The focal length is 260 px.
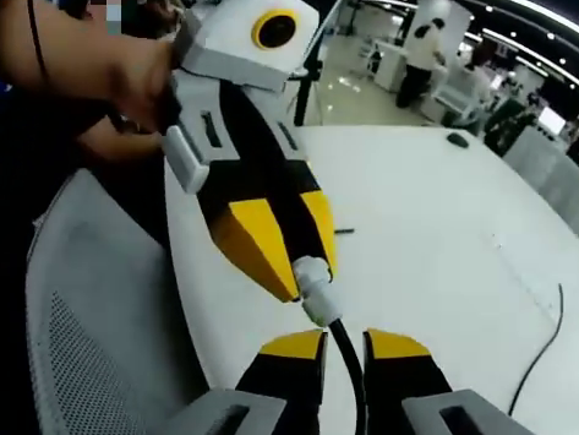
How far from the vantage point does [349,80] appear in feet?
11.715

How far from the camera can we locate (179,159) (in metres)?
0.113

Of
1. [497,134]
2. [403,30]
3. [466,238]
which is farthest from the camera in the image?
[403,30]

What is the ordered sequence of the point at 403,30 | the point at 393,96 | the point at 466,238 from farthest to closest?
the point at 403,30 → the point at 393,96 → the point at 466,238

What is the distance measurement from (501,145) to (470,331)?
7.876 ft

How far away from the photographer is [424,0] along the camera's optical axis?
3.375m

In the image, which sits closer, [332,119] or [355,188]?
[355,188]

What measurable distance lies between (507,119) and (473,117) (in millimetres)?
645

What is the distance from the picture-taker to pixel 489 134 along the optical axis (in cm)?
192.9

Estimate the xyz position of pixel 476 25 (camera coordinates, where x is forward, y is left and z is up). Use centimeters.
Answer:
(344.1, -398.4, 438.2)

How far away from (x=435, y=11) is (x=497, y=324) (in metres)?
5.833

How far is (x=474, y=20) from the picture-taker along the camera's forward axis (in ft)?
11.113

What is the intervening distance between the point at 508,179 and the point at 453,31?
16.954ft

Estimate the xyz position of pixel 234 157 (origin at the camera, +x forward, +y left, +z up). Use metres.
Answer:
(0.119, 0.027, 0.028)

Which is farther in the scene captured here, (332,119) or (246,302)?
(332,119)

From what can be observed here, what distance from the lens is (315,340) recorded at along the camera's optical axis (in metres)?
0.093

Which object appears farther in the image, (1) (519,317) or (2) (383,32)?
(2) (383,32)

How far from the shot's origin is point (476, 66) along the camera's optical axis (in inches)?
82.68

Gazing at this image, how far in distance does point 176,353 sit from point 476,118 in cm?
327.4

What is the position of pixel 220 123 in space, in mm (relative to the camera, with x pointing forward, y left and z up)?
(125, 37, 48)

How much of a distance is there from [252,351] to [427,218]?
0.404 m

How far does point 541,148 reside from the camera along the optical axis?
662 mm

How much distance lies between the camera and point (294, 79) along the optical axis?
21.06 inches
